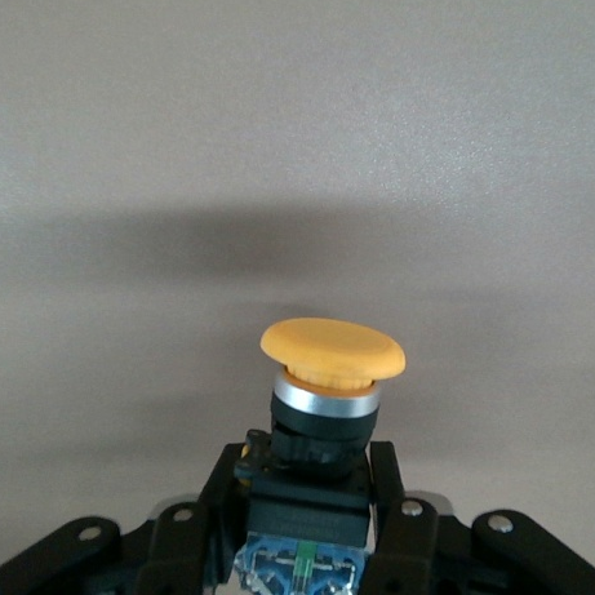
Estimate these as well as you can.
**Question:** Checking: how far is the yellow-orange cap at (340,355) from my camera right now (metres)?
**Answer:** 0.128

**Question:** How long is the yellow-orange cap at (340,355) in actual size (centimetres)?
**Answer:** 3.9

